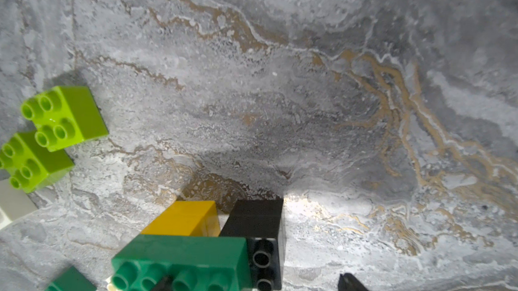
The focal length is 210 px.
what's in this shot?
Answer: Several colourful toy building blocks, in green, yellow, black and white, sit on a grey marble-patterned surface with tan veins.
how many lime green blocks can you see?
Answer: two
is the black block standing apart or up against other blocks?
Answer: up against other blocks
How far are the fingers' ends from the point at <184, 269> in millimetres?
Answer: 35 mm
